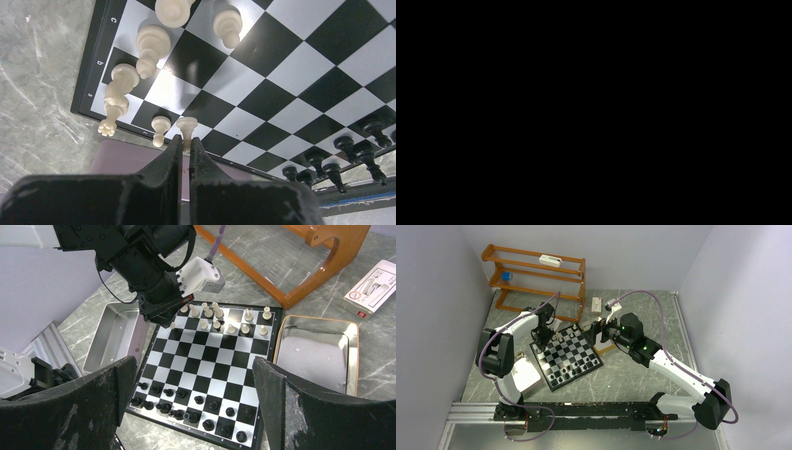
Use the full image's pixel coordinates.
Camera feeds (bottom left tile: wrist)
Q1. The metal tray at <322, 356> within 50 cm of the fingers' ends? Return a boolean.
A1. true

